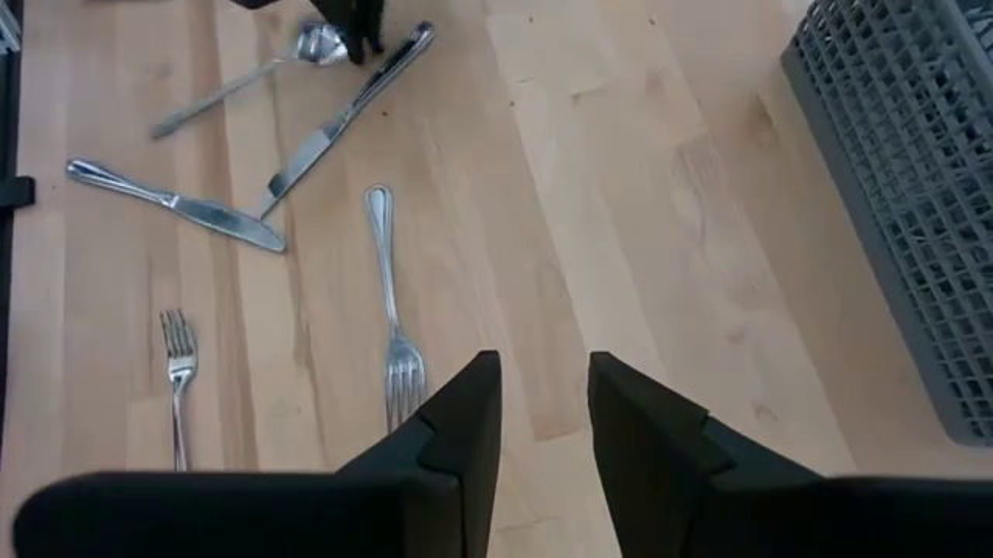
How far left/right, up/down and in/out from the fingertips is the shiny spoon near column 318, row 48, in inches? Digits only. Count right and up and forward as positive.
-6.6, +3.7, +15.0
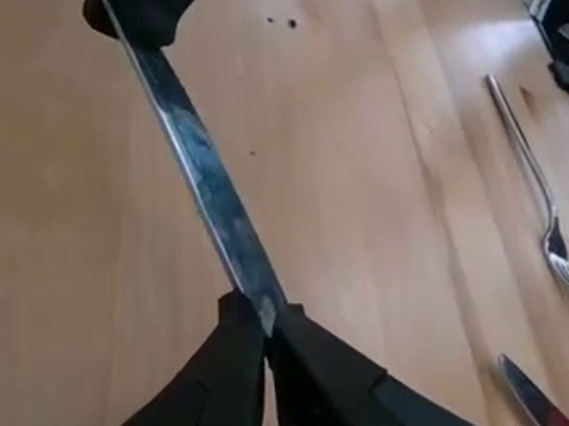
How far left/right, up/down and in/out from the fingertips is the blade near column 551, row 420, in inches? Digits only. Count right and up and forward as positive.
+4.4, -3.2, +2.8
